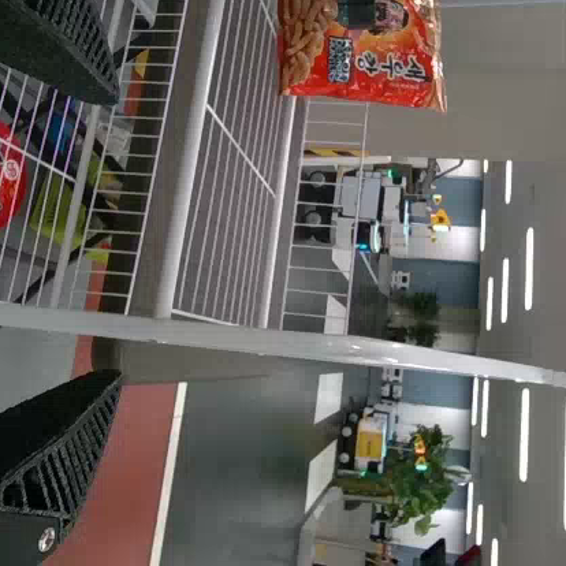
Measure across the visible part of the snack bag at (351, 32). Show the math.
Real size ≈ 19.9 cm
Edge pixels: (280, 24), (439, 42)
Apparent size = √((439 - 280)² + (42 - 24)²) = 160 px
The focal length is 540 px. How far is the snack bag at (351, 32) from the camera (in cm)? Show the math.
Depth = focal length × real size / apparent size = 540 × 19.9 / 160 = 67.2 cm
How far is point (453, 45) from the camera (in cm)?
178.3
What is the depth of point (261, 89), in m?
0.585
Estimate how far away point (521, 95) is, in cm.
189.5
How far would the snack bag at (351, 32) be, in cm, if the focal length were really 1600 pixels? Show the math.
Depth = focal length × real size / apparent size = 1600 × 19.9 / 160 = 199.0 cm
